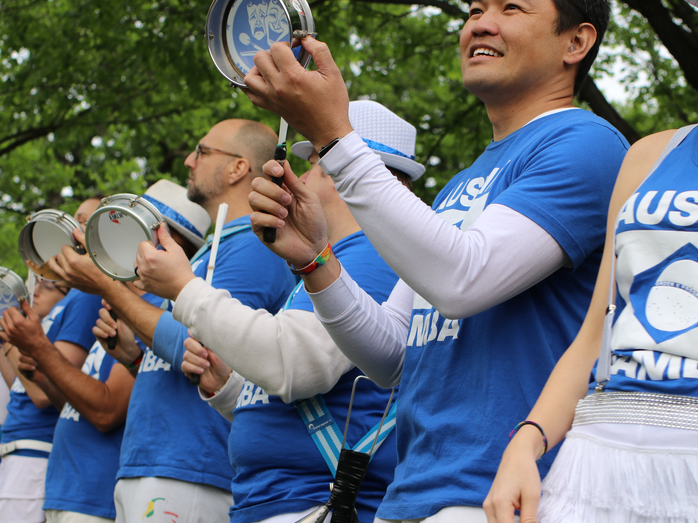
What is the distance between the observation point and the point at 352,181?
6.00 feet

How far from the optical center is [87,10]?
25.2 feet

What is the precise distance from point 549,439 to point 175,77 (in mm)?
6990

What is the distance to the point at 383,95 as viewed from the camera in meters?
16.3

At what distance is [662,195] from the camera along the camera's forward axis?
1.60 metres

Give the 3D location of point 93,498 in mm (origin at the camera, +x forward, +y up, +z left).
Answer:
(4238, -1207, 1302)

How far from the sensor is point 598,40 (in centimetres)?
244

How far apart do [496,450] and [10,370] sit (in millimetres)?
4766

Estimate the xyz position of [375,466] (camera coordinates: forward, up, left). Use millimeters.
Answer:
(2747, -679, -88)

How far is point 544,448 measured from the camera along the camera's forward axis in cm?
161

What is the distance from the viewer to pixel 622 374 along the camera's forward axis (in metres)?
1.54

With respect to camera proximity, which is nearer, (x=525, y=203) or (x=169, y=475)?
(x=525, y=203)

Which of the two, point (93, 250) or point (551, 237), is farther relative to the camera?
point (93, 250)

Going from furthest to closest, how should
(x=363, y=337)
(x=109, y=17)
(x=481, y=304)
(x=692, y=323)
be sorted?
1. (x=109, y=17)
2. (x=363, y=337)
3. (x=481, y=304)
4. (x=692, y=323)

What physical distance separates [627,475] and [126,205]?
2742mm

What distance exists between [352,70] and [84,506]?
1201cm

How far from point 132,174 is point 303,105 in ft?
39.5

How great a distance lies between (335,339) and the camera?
242 cm

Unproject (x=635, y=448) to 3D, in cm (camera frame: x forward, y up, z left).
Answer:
(144, -32, -50)

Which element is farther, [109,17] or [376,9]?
[376,9]

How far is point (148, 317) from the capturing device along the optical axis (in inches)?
144

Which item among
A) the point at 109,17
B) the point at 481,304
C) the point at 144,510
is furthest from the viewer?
the point at 109,17

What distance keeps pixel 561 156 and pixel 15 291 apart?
405 cm
